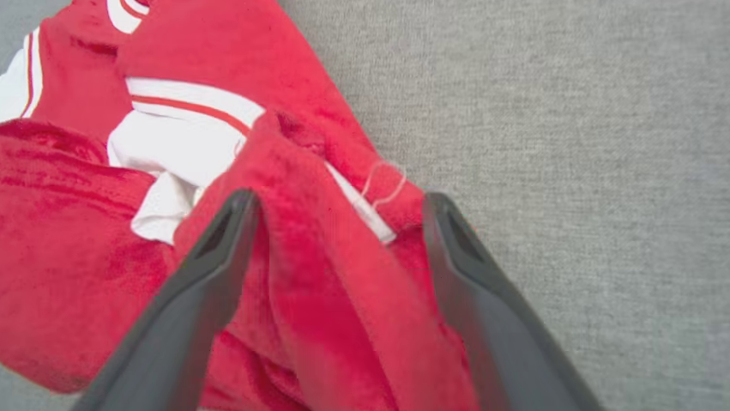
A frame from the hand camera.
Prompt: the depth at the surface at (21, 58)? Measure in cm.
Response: 25.3 cm

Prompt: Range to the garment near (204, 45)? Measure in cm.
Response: 16.7 cm

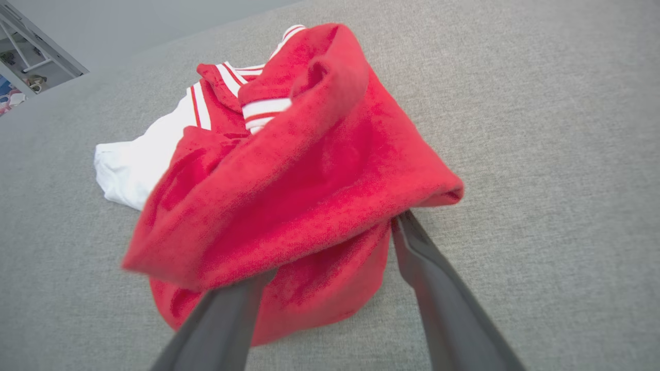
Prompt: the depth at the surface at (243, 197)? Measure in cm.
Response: 6.8 cm

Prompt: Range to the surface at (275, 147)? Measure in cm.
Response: 7.3 cm

